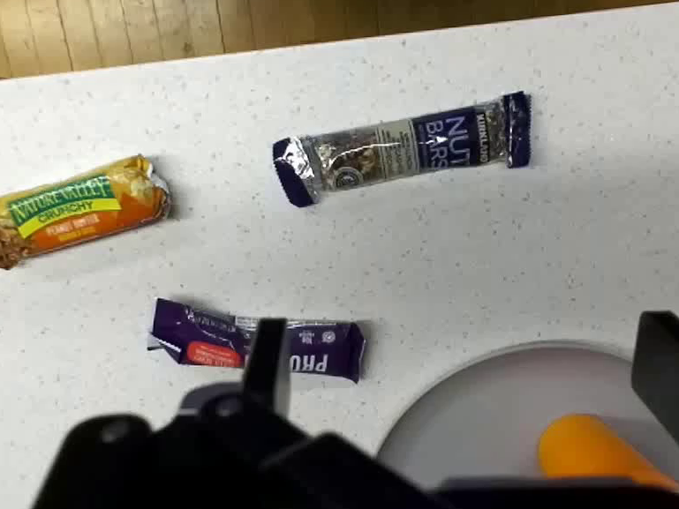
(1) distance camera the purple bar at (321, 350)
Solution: approximately 43.8 cm
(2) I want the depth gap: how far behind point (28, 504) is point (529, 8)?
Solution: approximately 75.4 cm
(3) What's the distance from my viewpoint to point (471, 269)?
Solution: approximately 44.6 cm
